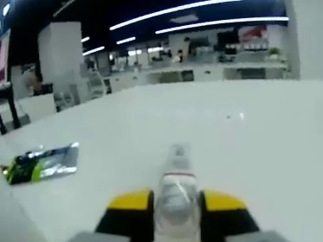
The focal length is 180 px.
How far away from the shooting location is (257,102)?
1.472 ft

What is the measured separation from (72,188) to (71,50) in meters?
5.032

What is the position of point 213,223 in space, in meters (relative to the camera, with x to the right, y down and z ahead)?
(0.024, 0.051, 0.076)

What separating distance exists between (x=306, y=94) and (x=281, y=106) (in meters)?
0.186

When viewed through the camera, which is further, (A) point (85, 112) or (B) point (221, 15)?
(B) point (221, 15)

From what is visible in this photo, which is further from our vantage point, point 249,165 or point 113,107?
point 113,107

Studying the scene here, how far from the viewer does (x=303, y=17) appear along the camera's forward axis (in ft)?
5.059

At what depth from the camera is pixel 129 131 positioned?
38.3 centimetres

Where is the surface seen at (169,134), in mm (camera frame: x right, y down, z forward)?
(14, 25, 338)

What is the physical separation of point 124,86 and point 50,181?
2.821 m

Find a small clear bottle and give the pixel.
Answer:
[178, 198]

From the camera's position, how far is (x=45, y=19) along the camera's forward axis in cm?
348.1

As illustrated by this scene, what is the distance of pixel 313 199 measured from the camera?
0.117 m

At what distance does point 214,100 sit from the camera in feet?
1.728

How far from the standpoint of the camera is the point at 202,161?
0.233m

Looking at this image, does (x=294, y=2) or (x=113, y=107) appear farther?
(x=294, y=2)

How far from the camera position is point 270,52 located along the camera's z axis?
402.6 cm

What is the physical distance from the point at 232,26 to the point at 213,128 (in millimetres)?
5237
